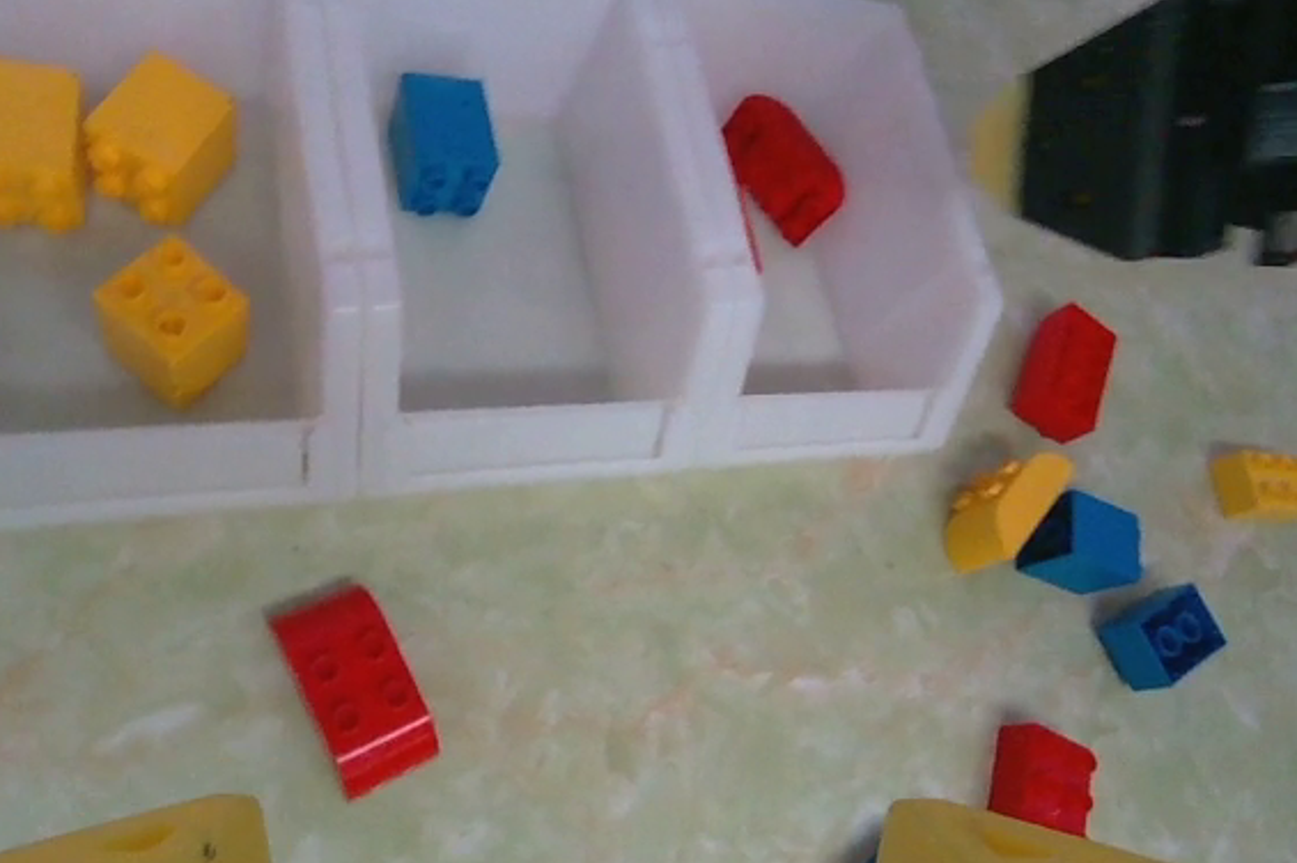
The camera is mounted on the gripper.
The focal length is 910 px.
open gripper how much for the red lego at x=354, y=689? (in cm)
Approximately 3.3 cm.
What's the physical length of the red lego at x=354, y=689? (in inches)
Approximately 2.5 in.
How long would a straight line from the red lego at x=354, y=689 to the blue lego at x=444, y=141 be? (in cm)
Approximately 19.7 cm.
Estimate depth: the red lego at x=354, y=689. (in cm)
Approximately 27.6 cm.
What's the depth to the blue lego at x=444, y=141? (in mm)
Approximately 327 mm.
